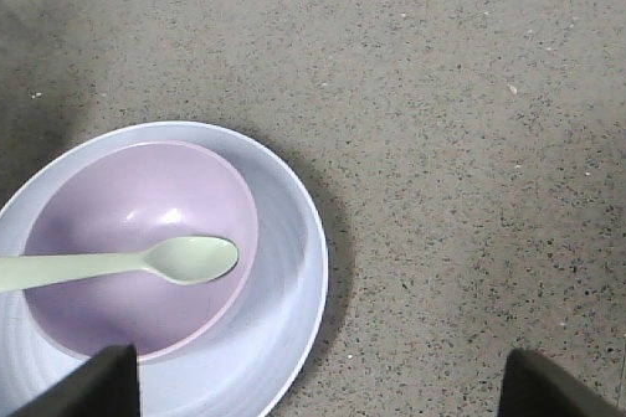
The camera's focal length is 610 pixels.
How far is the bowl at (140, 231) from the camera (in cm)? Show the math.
True span ≈ 12.9 cm
Opposite edges: (140, 144), (140, 360)
Span in pixels = 360 - 144 = 216 px
Distance = focal length × true span / span in pixels = 610 × 12.9 / 216 = 36.4 cm
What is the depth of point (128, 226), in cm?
40.4
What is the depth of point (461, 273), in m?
0.367
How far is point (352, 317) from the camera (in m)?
0.365
